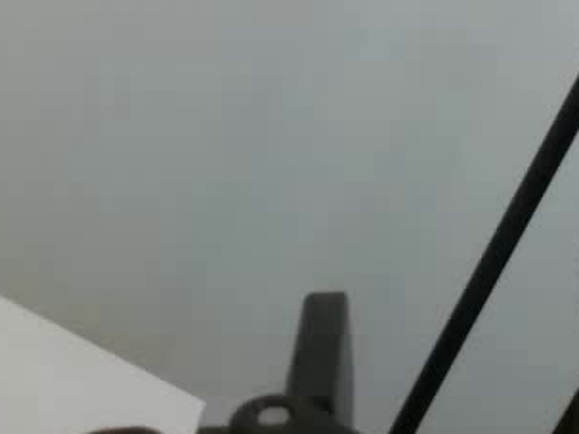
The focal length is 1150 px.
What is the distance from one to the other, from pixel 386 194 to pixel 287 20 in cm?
19.5

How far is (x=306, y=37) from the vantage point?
1071 millimetres

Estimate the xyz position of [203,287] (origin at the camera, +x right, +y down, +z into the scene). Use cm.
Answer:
(-8.7, 7.2, 119.3)

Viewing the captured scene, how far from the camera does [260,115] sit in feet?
3.631

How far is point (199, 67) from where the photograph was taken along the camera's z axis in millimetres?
1097

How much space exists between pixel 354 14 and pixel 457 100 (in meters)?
0.126

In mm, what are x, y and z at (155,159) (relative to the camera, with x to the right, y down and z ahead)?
(-129, -56, 1140)

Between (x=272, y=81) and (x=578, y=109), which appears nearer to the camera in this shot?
(x=578, y=109)

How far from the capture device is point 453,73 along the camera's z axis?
1068 mm

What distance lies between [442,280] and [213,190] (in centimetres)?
24.6

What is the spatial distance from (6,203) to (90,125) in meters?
0.125

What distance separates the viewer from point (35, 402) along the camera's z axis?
0.652 meters

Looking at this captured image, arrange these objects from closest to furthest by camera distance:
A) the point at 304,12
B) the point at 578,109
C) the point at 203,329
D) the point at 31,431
the point at 31,431 < the point at 578,109 < the point at 304,12 < the point at 203,329

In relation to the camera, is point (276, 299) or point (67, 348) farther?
point (276, 299)

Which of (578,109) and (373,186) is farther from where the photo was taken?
(373,186)

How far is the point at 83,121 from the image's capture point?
3.729 ft

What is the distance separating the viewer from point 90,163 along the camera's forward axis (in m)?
1.153

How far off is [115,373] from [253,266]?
47.7 cm

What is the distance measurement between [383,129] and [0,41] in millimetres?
367

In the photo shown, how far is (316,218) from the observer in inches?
45.05

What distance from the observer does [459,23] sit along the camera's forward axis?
3.443 feet

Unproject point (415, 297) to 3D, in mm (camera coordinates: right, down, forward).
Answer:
(128, 82, 1169)

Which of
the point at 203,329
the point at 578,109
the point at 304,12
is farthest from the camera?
the point at 203,329
